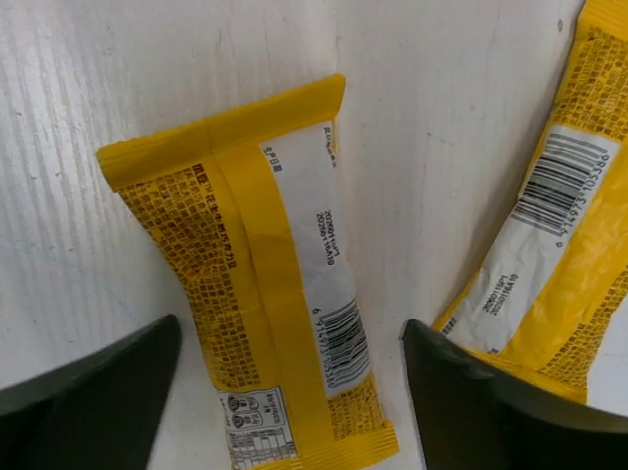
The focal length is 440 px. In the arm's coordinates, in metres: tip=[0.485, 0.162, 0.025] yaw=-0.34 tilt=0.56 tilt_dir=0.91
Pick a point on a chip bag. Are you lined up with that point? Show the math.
Chip bag: pixel (231, 191)
Spot straight below the gripper: (289, 326)
Error right in the image ≈ -0.018 m
Error up in the image ≈ 0.049 m
Image right, in the arm's axes = (cos(yaw), sin(yaw)) = (cos(-0.34), sin(-0.34)) = (0.943, -0.333)
Image up, in the arm's axes = (-sin(yaw), cos(yaw)) = (0.333, 0.943)
Move = error right * image right + error up * image up = -0.018 * (0.943, -0.333) + 0.049 * (0.333, 0.943) = (-0.001, 0.052) m
Target = tip + move = (0.485, 0.162) + (-0.001, 0.052) = (0.484, 0.214) m
Distance to move = sqrt((-0.001)^2 + 0.052^2) = 0.052 m
Lined up (within 0.02 m)? 0.052 >= 0.02, so no
